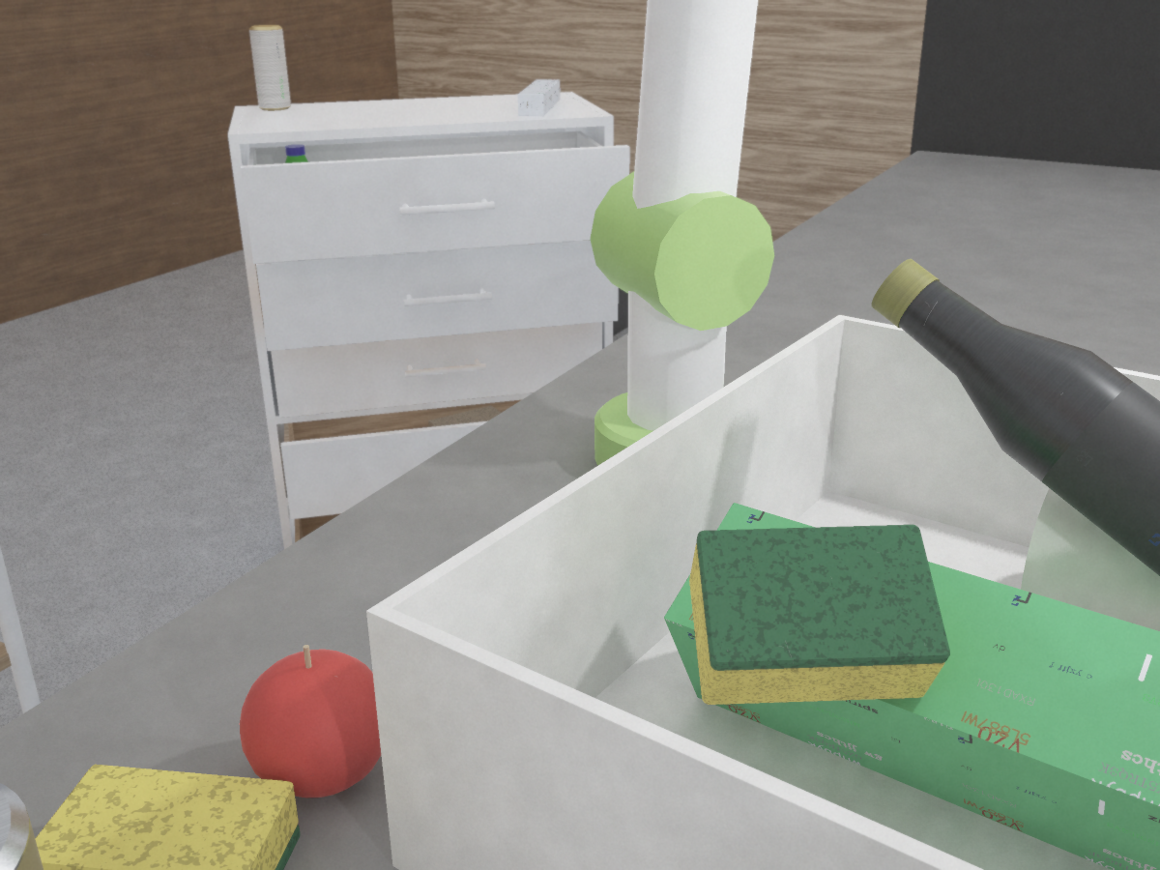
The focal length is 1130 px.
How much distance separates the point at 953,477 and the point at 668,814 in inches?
15.76

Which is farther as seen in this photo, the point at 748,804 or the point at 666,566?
the point at 666,566

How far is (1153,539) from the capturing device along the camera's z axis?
0.49 metres

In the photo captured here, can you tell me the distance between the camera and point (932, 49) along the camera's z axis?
175.7 cm

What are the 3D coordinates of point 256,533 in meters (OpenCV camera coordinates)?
(-0.628, 0.191, 2.198)

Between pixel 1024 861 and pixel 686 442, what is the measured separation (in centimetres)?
23.3

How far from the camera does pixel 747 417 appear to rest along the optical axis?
60.7cm

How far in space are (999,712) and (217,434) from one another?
2.42m

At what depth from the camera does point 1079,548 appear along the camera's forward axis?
544mm

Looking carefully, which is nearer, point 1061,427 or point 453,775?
point 453,775

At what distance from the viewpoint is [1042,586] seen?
555 millimetres

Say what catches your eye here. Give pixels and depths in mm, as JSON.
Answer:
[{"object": "sponge", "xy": [815, 614], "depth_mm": 413}]

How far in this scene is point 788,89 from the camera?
12.430ft

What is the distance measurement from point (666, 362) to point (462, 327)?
3.623 feet

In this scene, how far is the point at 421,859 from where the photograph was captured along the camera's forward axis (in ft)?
1.43

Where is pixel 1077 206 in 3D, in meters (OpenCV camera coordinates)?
(0.643, -0.295, 1.462)

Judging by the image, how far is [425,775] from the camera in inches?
16.31
